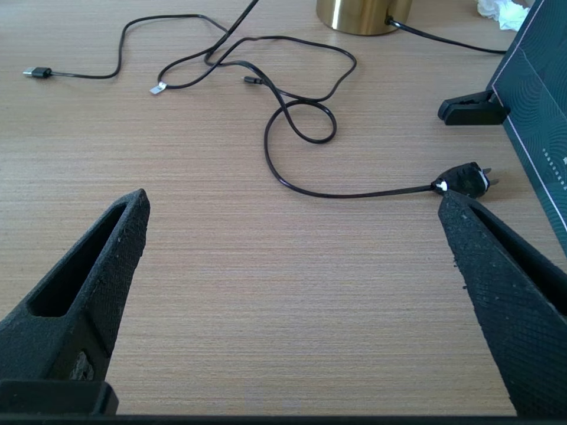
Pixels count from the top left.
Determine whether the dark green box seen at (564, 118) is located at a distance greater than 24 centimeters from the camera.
Yes.
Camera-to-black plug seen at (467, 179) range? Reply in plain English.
Maybe 34 centimeters.
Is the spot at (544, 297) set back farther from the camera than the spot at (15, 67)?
No.
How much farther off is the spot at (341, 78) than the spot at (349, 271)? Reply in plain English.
Around 12 centimeters deeper.
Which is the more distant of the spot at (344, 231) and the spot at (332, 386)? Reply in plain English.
Probably the spot at (344, 231).
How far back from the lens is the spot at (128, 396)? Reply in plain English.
It's about 25 centimeters away.
